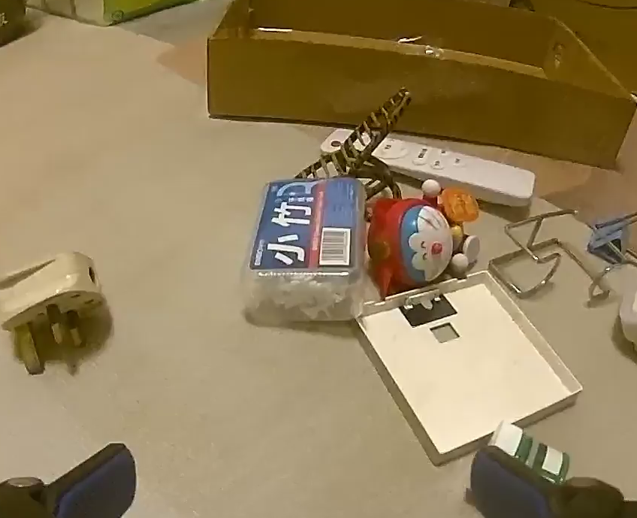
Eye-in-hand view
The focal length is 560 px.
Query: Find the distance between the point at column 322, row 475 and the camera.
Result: 0.211 m
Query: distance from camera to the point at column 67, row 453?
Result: 0.205 m
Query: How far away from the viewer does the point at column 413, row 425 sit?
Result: 0.231 m
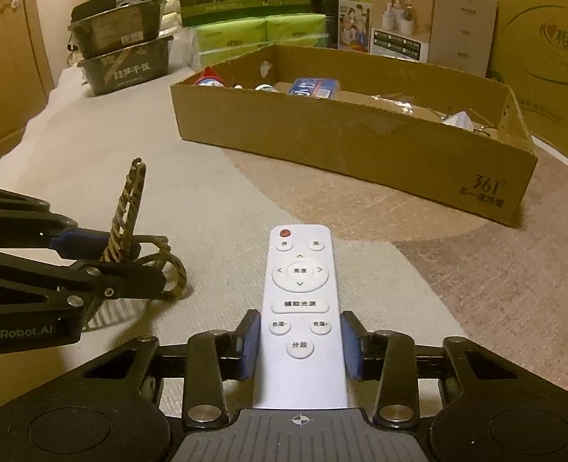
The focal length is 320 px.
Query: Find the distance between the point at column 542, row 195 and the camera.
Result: 0.246 m
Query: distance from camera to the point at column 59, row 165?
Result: 0.330 m
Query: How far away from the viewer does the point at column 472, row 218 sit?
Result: 0.225 m
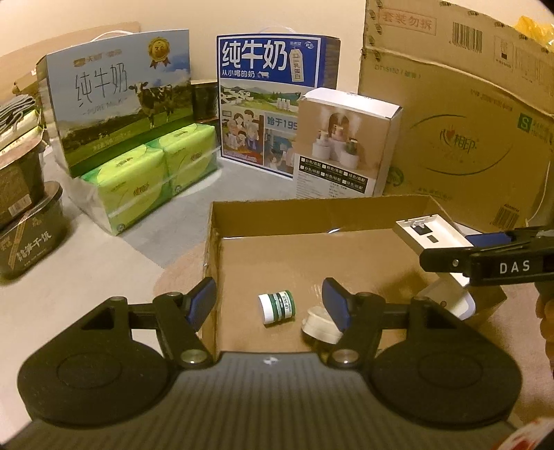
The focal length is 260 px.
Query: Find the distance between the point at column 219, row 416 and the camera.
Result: 0.040 m
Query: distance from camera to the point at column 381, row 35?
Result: 0.319 m
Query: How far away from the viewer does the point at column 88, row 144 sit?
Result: 0.311 m
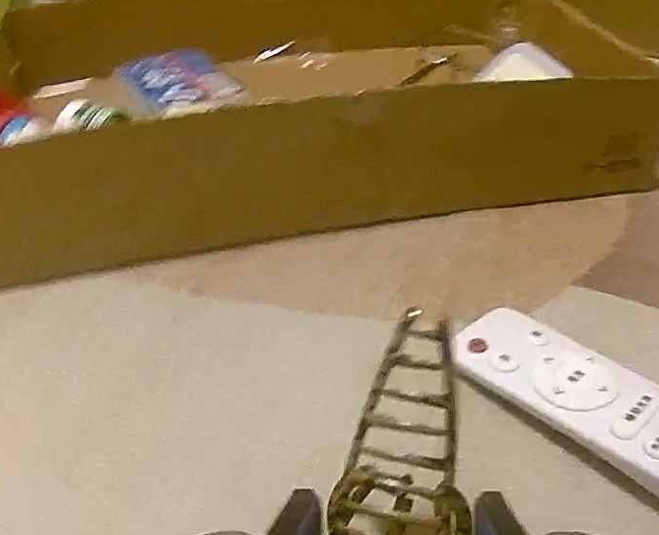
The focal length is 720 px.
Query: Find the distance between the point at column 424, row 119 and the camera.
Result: 0.288 m
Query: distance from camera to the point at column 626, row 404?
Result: 0.213 m
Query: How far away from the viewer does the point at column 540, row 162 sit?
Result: 0.321 m
